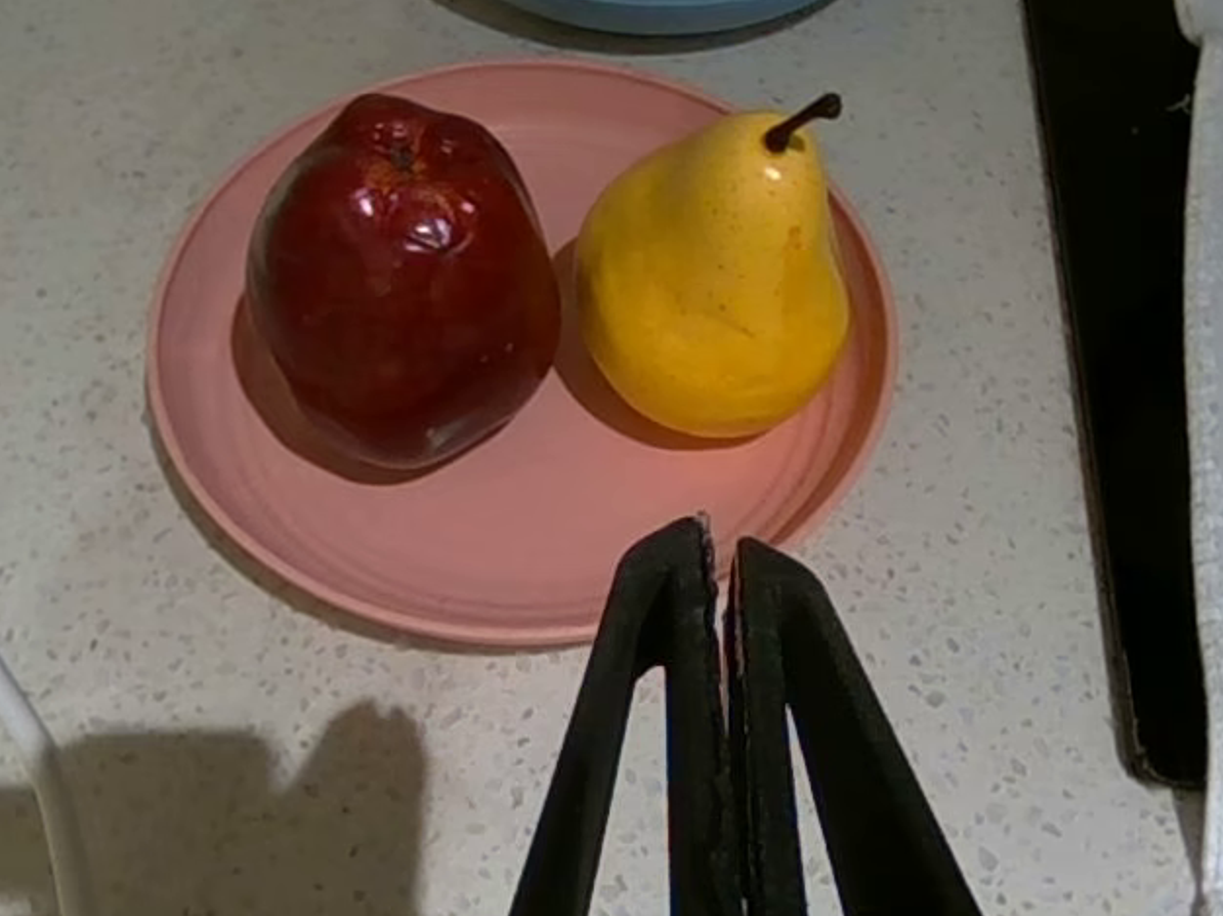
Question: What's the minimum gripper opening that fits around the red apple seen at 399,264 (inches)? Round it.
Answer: 3

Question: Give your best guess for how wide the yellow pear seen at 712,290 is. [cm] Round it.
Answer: 6

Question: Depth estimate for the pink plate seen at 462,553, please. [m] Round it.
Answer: 0.32

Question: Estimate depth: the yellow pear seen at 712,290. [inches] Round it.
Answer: 12

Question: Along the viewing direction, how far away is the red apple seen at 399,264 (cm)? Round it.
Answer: 27

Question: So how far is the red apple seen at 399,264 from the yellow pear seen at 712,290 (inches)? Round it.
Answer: 3

